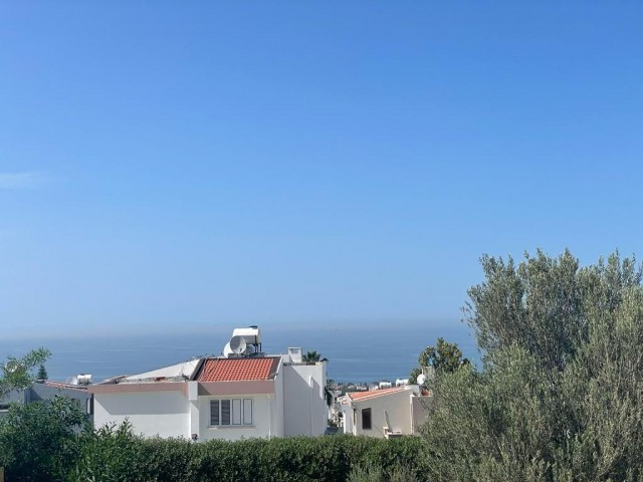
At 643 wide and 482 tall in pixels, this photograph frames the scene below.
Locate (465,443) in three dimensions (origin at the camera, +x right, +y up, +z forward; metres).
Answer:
(2.68, -3.77, 13.55)

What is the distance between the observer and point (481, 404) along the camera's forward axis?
1320cm

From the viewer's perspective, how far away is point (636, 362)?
13.0 m

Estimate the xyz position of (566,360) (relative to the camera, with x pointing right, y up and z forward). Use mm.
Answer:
(4855, -2383, 14453)

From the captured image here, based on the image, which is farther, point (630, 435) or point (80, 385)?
point (80, 385)

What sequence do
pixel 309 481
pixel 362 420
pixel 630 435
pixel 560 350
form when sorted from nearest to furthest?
pixel 630 435, pixel 560 350, pixel 309 481, pixel 362 420

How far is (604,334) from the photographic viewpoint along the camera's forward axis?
1341 centimetres

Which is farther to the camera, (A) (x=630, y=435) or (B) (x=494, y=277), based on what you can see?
(B) (x=494, y=277)

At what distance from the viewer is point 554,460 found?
12680 mm

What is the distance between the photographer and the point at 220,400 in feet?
78.0

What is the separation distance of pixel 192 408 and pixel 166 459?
5715 millimetres

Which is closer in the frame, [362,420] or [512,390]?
[512,390]

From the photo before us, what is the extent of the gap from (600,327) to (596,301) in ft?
4.10

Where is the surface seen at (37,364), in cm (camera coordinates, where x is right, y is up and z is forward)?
(-663, -288, 1702)

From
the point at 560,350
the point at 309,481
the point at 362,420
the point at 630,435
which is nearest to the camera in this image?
the point at 630,435

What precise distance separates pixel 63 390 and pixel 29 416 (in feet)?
43.7

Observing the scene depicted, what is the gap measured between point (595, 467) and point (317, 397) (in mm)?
15384

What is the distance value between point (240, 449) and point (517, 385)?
26.4ft

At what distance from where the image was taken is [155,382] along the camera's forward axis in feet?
80.8

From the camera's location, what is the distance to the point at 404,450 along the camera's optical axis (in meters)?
17.8

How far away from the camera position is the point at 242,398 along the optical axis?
78.0 ft

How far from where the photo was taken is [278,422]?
2461 cm

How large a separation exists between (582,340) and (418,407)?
16342 millimetres
